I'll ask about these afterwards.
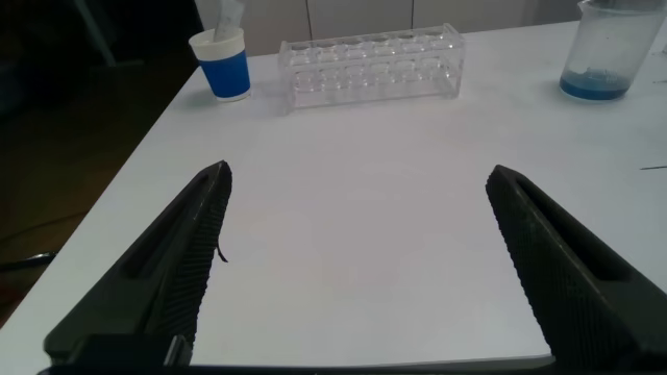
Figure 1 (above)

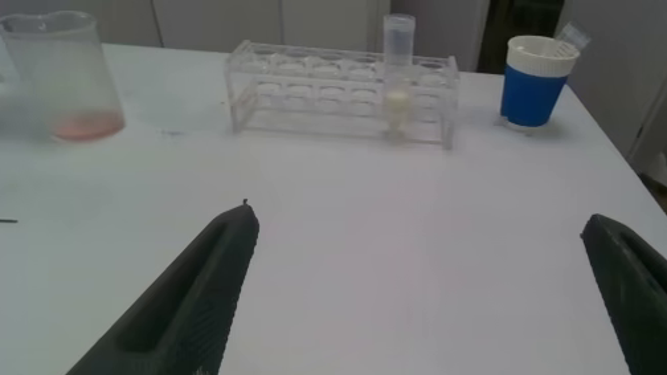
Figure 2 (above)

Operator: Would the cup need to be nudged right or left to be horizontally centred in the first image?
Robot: right
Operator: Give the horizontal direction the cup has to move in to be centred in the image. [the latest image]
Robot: left
